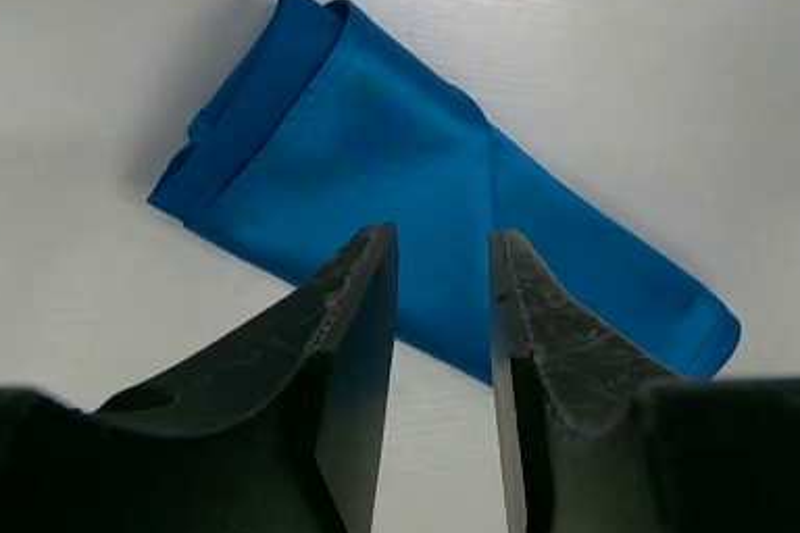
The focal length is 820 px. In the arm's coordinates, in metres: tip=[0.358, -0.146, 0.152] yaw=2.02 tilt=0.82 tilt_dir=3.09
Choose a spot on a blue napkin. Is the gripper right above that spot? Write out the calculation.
Blue napkin: at (330, 136)
Going straight down, the gripper lands at: (282, 144)
Error right in the image: about 0.016 m
Error up in the image: about 0.001 m
Image right, in the arm's axes = (cos(yaw), sin(yaw)) = (cos(2.02), sin(2.02)) = (-0.434, 0.901)
Image up, in the arm's axes = (-sin(yaw), cos(yaw)) = (-0.901, -0.434)
Move = error right * image right + error up * image up = 0.016 * (-0.434, 0.901) + 0.001 * (-0.901, -0.434) = (-0.008, 0.014) m
New position = tip + move = (0.358, -0.146) + (-0.008, 0.014) = (0.350, -0.132) m
Length of the move = sqrt((-0.008)^2 + 0.014^2) = 0.016 m
Lined up (within 0.02 m)? 0.016 < 0.02, so yes
